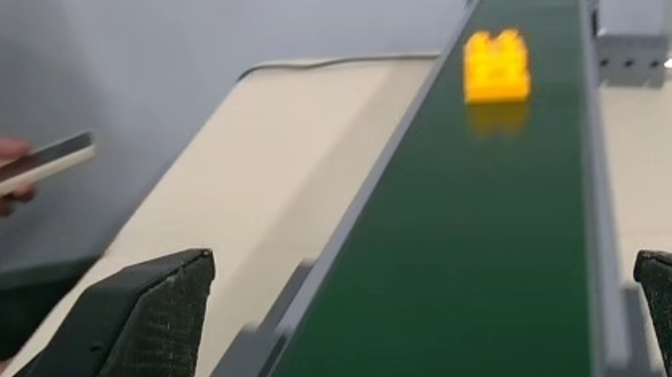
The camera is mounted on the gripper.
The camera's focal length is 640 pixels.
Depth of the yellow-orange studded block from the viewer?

33.0 centimeters

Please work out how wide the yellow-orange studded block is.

3.3 centimeters

